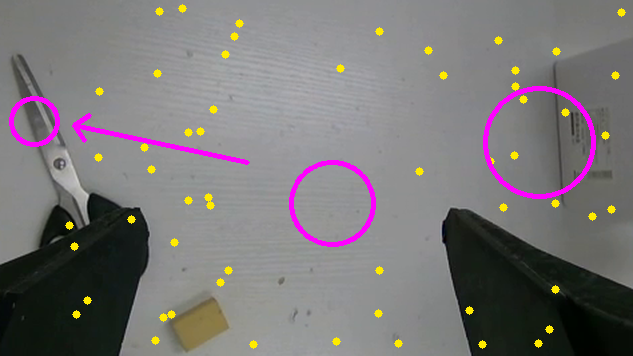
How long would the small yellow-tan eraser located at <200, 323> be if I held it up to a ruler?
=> About 0.034 m
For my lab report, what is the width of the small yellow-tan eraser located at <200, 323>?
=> About 0.024 m
